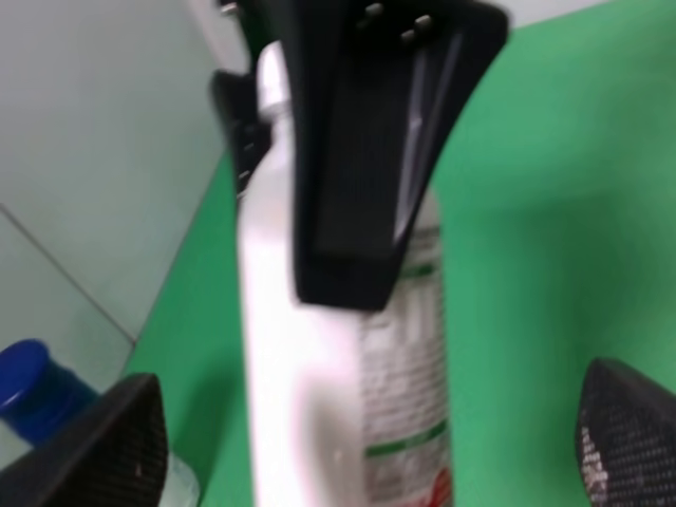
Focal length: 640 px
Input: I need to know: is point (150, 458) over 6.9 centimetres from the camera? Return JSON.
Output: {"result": true}
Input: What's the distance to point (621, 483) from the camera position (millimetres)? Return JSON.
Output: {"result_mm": 91}
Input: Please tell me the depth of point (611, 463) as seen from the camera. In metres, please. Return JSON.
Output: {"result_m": 0.095}
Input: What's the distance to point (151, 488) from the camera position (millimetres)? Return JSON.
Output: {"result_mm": 86}
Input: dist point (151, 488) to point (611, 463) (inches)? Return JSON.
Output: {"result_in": 2.6}
